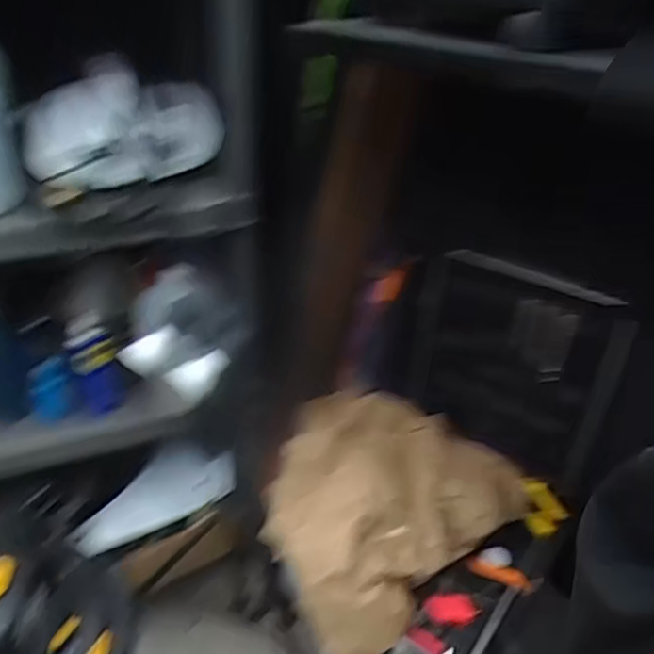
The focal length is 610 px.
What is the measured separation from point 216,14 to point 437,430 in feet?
2.87

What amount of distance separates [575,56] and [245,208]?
1.833 feet

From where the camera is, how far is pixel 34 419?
3.723ft

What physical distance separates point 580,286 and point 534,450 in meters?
0.34

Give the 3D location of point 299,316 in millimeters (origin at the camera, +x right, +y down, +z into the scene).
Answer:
(-58, -22, 1265)

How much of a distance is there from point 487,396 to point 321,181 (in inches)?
22.65

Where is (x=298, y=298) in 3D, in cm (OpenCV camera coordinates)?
(-5.8, -5.8, 123.4)

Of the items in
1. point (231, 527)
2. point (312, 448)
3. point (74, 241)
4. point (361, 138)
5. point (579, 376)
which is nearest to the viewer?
point (361, 138)

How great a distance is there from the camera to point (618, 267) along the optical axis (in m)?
1.04

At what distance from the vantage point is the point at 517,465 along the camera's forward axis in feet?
3.97

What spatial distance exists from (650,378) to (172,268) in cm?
88.1

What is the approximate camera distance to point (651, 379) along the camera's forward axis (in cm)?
110.5

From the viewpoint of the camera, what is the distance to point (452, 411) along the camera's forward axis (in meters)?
1.26

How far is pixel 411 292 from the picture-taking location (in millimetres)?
1250

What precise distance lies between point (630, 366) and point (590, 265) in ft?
0.66

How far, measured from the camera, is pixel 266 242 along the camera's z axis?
114.2 cm

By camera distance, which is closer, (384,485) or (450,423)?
(384,485)

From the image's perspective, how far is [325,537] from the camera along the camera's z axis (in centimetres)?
94.8

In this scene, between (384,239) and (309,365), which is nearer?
(384,239)

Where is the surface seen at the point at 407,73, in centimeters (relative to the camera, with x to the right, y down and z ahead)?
(8.3, -26.1, 62.9)

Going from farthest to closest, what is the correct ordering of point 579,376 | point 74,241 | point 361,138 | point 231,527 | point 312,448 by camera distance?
point 231,527 → point 579,376 → point 312,448 → point 74,241 → point 361,138

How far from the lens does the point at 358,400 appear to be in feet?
3.73

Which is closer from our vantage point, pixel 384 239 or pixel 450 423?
pixel 384 239
